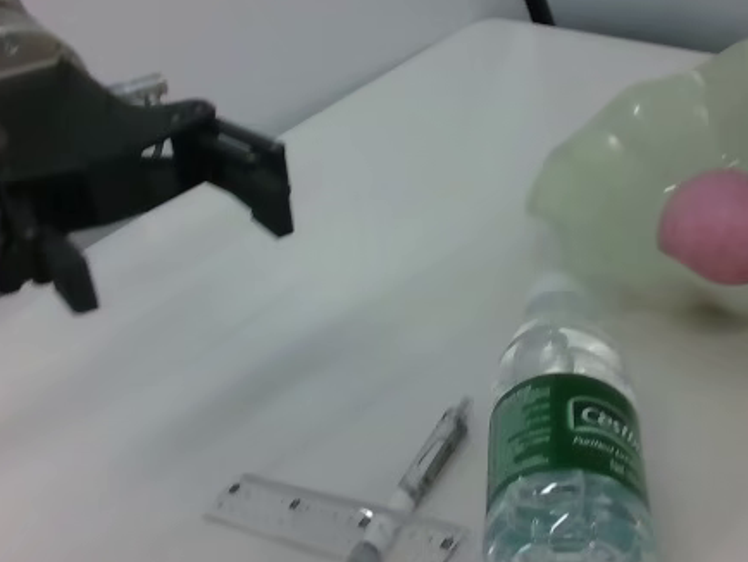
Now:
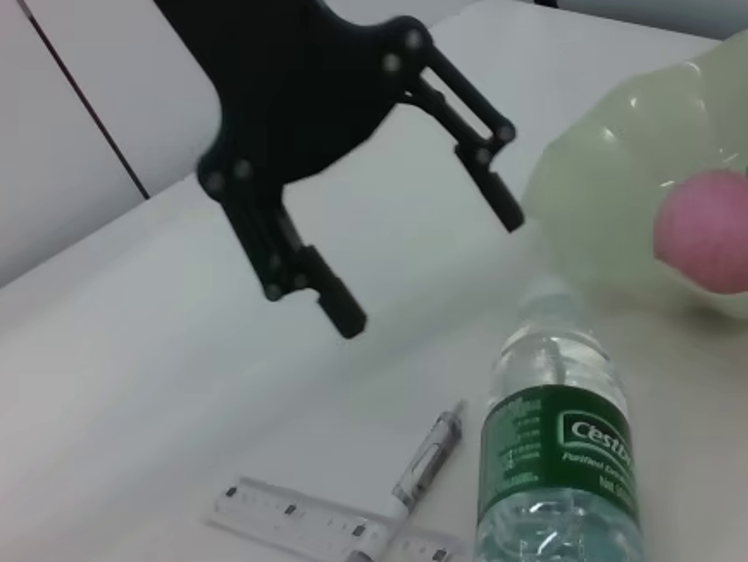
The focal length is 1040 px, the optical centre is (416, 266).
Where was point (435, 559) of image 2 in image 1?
[442, 547]
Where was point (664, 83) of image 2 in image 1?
[667, 90]
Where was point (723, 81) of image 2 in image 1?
[724, 88]
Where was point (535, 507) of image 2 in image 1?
[546, 489]
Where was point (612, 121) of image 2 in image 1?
[617, 128]
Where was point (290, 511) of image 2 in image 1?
[294, 505]
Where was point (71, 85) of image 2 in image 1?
hidden
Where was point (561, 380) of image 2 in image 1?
[569, 368]
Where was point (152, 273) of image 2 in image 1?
[154, 281]
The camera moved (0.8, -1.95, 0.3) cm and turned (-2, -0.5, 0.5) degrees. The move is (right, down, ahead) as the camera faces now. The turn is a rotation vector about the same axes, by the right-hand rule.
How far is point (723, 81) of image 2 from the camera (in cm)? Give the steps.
Match in image 1: (724, 88)
Lens distortion: small
With the camera's turn undone = (724, 88) rotated by (2, 0.5, -0.5) degrees = (734, 47)
Parallax in y = 47 - 81 = -34 px
Pixels from centre = 47 - 266 = -219 px
Depth = (focal length · move down - pixels from centre · move ahead) / parallax = (1040 · (-1.95) - (-219) · 0.3) / (-34) = (-2028 - (-65.7)) / (-34) = -1962.3 / (-34) = 57.7 cm
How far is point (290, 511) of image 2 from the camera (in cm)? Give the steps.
Match in image 1: (294, 505)
Lens distortion: small
With the camera's turn undone = (294, 505) rotated by (2, 0.5, -0.5) degrees = (306, 468)
Parallax in y = 468 - 511 = -43 px
Pixels from centre = 468 - 266 = 202 px
Depth = (focal length · move down - pixels from centre · move ahead) / parallax = (1040 · (-1.95) - 202 · 0.3) / (-43) = (-2028 - 60.6) / (-43) = -2088.6 / (-43) = 48.6 cm
